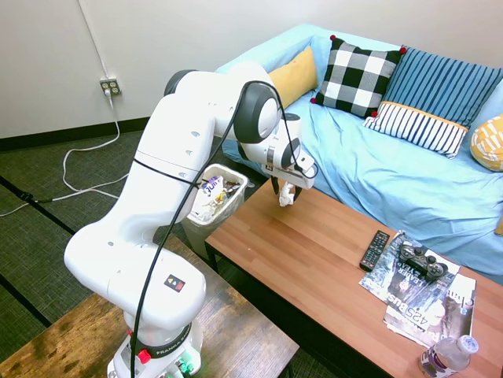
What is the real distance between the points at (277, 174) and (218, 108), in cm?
61.6
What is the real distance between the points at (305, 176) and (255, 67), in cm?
49.2
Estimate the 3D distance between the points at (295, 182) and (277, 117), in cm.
56.4
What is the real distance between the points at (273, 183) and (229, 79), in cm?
66.1
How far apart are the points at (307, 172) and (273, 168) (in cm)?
13.7
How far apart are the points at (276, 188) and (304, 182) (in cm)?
15.2
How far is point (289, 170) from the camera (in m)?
1.069
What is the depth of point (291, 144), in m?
0.901
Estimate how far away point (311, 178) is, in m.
1.042
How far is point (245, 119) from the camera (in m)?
0.509
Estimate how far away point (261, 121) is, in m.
0.511
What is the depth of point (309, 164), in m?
1.015
